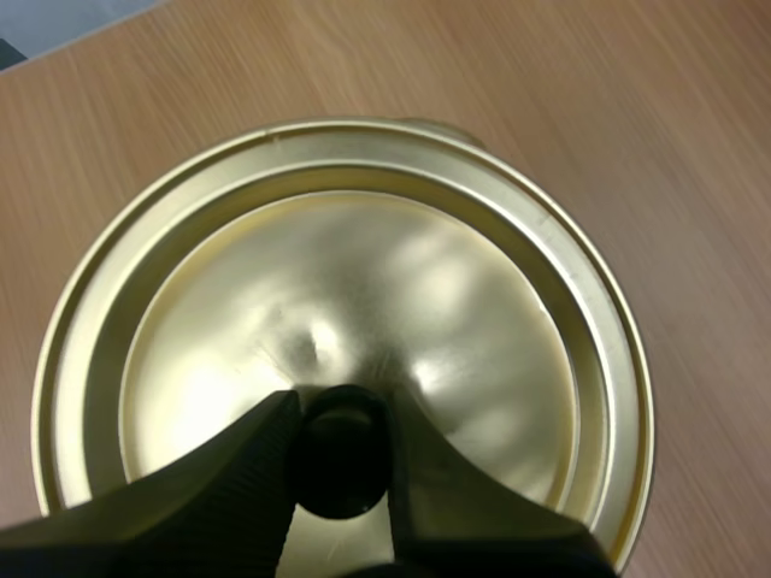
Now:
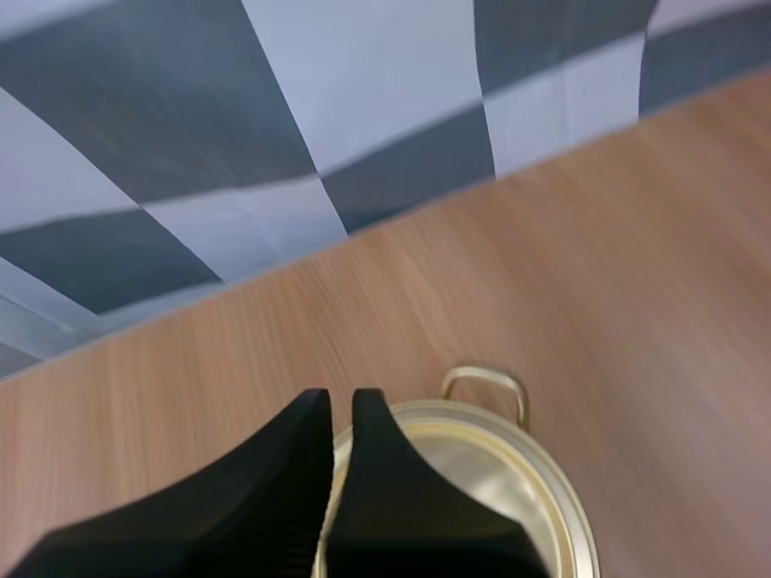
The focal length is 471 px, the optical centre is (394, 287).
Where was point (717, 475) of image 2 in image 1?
[711, 284]
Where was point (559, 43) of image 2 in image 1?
out of view
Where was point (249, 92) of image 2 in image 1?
out of view
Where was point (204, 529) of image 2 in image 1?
on the gripper
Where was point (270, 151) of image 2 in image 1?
out of view
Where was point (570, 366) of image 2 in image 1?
[532, 157]
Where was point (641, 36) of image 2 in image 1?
out of view
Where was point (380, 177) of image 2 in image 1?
out of view
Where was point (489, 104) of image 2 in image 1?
out of view
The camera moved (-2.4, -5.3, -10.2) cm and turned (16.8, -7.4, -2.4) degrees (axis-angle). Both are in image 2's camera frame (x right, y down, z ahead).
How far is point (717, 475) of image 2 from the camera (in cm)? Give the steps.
Same point in image 1: (711, 284)
Lens distortion: small
Corrected for the turn = (711, 284) rotated by (-16.8, 7.4, 2.4) degrees = (825, 451)
Disparity in x = 825 − 717 = 108 px
Pixels from centre = 825 − 394 = 431 px
Depth = (focal length × move right − pixels from centre × move ahead) / disparity = (471 × (-2.4) − 431 × (-10.2)) / 108 = (-1130.4 − (-4396.2)) / 108 = 3265.8 / 108 = 30.2 cm
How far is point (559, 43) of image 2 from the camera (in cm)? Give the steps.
Same point in image 1: out of view, so can't triangulate
Estimated depth ≈ 38.7 cm
